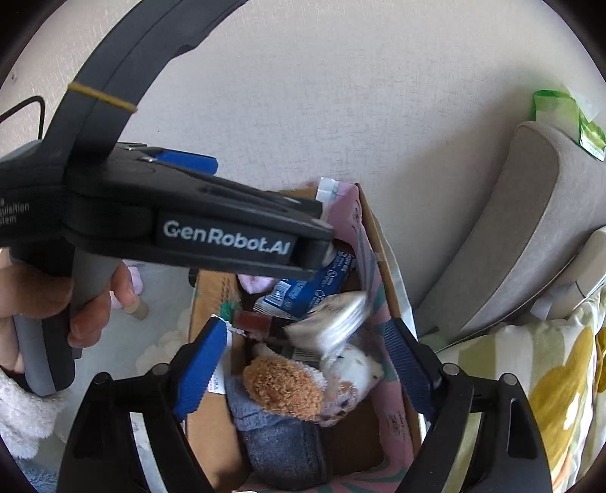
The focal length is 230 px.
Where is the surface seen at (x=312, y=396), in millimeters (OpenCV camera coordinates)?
(5, 84, 122)

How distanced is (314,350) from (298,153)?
0.580 ft

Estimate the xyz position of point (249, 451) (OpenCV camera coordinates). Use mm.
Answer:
(-42, 150, 130)

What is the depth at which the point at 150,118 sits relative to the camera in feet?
0.516

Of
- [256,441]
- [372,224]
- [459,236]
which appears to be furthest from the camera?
[459,236]

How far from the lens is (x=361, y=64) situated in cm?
14.4

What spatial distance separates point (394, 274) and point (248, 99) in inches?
7.49

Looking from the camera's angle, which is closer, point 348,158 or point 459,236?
point 348,158

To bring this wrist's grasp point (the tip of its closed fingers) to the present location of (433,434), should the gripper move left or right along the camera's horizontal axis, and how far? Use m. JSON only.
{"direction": "right", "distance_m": 0.034}

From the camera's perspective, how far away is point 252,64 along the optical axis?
140mm

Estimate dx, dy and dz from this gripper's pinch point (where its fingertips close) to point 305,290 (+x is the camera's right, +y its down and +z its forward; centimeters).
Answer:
(0.0, -0.5, 9.0)

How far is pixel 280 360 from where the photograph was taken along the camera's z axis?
0.139 m

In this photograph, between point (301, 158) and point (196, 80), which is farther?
point (301, 158)

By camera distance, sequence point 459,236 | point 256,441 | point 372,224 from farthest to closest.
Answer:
point 459,236 > point 372,224 > point 256,441

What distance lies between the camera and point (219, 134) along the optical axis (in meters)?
0.188

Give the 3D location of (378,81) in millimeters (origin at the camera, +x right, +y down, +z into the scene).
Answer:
(66, -155, 156)

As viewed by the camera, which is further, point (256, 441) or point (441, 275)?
point (441, 275)

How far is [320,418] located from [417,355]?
10.2 centimetres

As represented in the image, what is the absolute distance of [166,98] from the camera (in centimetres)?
14.7

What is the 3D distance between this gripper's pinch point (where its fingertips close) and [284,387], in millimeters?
42

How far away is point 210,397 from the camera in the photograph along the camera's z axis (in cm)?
13.8

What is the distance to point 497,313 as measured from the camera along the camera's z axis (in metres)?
0.274

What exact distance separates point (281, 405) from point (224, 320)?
10.0 centimetres

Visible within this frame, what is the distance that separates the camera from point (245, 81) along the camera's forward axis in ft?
0.495

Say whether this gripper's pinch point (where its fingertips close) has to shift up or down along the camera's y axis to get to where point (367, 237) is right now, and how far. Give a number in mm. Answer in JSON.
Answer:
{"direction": "up", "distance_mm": 53}

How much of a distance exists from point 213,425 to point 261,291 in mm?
140

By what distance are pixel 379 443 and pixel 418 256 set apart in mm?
281
